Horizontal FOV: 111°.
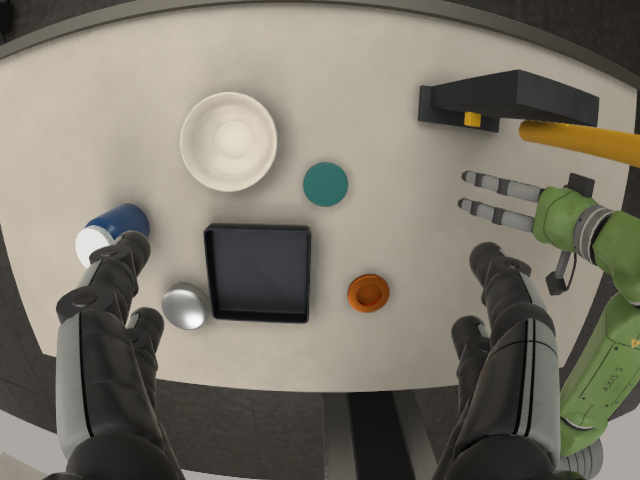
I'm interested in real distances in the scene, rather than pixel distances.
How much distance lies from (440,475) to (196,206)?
54.8 centimetres

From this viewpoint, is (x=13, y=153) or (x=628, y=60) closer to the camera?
(x=13, y=153)

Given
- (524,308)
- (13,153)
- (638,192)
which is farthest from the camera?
(638,192)

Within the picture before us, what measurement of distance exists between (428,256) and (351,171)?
214 millimetres

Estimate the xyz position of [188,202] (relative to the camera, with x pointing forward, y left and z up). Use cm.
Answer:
(54.0, 22.8, 6.5)

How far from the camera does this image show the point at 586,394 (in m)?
0.243

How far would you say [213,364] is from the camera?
0.668 metres

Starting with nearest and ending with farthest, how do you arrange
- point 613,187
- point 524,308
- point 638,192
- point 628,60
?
point 524,308
point 613,187
point 628,60
point 638,192

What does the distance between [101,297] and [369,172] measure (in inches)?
19.55

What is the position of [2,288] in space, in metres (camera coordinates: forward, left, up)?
(1.468, 2.115, -0.323)

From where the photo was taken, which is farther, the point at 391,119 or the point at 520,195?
the point at 391,119

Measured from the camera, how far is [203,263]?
0.582m

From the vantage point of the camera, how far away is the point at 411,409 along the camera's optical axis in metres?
0.837

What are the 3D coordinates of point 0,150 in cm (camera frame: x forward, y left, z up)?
(47.5, 71.5, 20.0)

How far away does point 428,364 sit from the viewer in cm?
68.5

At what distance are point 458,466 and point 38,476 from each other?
5282 mm

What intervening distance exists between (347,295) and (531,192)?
14.74 inches

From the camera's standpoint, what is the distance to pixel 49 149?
19.21 inches

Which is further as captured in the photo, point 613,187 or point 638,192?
point 638,192

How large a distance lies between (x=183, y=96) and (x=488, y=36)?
20.83 inches

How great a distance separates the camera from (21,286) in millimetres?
594

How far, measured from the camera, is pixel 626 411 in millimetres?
2245

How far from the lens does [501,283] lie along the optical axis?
0.308ft
